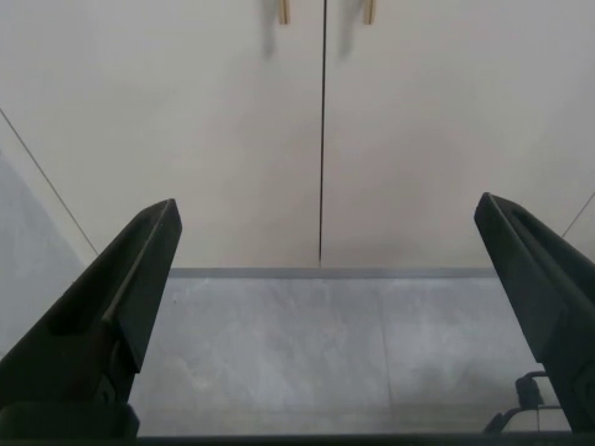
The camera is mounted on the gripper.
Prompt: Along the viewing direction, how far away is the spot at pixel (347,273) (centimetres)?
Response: about 79.2 centimetres

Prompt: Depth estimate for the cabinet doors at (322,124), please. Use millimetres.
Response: about 480 millimetres

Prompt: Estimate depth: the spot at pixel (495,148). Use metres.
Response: about 0.510 metres

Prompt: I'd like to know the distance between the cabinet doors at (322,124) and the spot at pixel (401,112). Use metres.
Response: about 0.091 metres

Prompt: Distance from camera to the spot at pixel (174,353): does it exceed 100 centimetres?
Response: no

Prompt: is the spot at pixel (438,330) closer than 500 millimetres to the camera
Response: no

